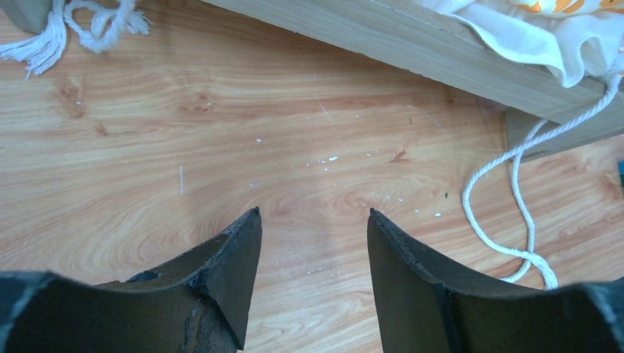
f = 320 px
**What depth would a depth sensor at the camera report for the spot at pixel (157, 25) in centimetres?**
26.6 centimeters.

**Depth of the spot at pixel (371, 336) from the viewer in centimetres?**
27.0 centimeters.

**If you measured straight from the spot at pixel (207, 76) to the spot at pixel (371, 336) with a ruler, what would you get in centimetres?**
26.4 centimeters.

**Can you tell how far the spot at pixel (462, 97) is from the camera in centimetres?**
38.0 centimeters.

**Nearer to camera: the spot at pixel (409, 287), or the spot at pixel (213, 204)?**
The spot at pixel (409, 287).

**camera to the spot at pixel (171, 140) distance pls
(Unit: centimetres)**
24.9 centimeters.

